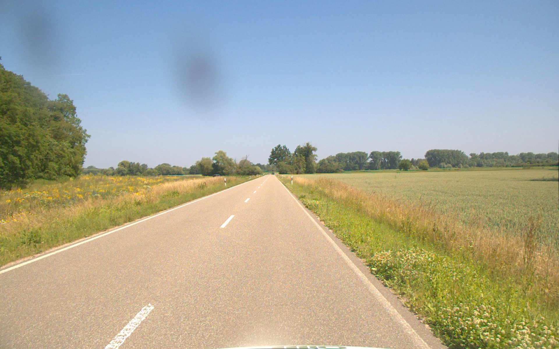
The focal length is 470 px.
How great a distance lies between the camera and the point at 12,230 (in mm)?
12216

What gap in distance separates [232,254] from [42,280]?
3315 mm

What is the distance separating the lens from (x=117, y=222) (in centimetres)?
1405

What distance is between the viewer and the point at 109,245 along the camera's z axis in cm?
1002

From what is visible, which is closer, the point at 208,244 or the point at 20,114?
the point at 208,244

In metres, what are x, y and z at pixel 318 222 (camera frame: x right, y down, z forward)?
(1.09, 1.53, 14.86)

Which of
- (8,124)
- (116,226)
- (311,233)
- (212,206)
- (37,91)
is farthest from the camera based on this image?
(37,91)

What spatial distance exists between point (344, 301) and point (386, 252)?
2560 mm

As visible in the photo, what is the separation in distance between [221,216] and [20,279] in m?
10.1

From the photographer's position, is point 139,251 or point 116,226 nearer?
point 139,251

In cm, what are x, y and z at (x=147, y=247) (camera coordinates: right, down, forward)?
(-285, 150, 983)

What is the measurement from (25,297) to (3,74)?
231ft

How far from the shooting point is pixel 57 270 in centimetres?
756

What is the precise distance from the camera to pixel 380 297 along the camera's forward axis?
19.3ft

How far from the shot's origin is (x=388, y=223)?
12.8 meters

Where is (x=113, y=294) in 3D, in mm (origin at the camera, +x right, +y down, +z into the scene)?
(-2175, 1492, 6003)

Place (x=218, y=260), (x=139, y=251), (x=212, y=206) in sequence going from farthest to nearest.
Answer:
(x=212, y=206), (x=139, y=251), (x=218, y=260)

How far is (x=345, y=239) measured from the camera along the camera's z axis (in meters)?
11.0

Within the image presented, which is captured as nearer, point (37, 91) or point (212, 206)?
point (212, 206)

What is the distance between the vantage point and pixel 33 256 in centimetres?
894

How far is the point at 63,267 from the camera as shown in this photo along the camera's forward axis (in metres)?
7.70

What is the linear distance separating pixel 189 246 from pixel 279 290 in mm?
4268

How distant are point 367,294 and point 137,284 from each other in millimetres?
3156
